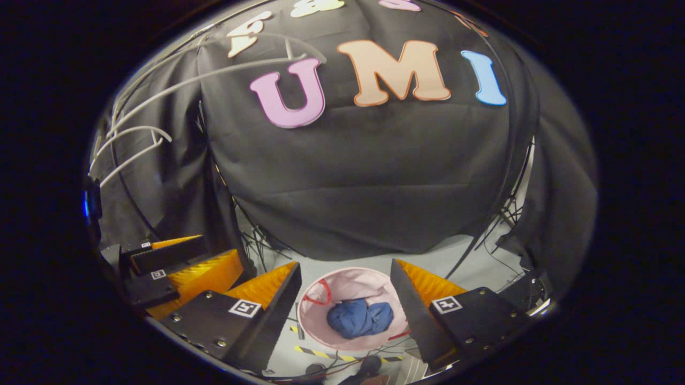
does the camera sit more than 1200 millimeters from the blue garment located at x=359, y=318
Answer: No.
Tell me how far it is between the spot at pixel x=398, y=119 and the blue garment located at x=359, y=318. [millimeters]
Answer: 822 millimeters.
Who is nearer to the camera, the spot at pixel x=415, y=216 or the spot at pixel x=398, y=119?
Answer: The spot at pixel x=398, y=119.
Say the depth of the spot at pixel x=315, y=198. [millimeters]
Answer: 718 millimeters.
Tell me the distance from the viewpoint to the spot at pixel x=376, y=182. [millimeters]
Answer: 658 millimeters.
